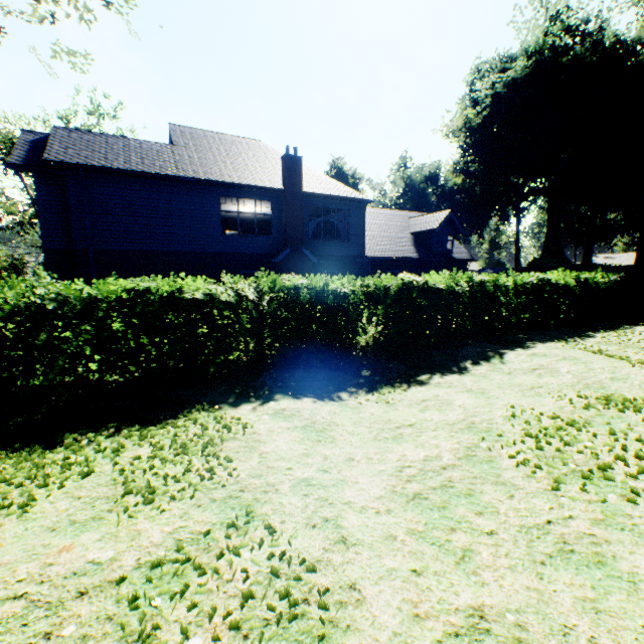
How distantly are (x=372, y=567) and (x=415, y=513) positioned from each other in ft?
3.31

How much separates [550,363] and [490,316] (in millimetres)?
3570

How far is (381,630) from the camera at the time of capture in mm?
2221

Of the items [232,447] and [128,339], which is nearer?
[232,447]

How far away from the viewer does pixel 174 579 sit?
8.57 ft

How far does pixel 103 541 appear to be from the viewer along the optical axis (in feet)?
9.82

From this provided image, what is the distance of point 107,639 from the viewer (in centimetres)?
218

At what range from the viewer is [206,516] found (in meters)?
3.28

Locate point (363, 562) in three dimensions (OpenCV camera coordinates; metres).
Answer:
(0.36, 2.05, 2.74)

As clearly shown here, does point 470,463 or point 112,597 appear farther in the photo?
point 470,463

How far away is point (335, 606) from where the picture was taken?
2385mm

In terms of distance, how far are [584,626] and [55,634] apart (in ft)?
12.4

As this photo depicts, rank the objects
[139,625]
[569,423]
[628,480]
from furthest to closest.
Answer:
[569,423] → [628,480] → [139,625]

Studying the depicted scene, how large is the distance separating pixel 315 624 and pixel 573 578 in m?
2.28

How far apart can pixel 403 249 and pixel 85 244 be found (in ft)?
60.7

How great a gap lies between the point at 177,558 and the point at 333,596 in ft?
4.46

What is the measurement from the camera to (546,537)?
10.7ft

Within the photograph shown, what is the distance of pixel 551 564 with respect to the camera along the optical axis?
2.94 meters

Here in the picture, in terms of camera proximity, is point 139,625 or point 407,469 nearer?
point 139,625

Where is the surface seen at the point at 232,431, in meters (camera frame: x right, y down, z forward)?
(-1.37, 1.68, 4.96)

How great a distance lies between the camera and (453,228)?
24719mm

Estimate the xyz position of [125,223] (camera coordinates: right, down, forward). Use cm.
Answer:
(-890, -444, 1457)

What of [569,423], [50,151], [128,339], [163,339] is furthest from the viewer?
[50,151]
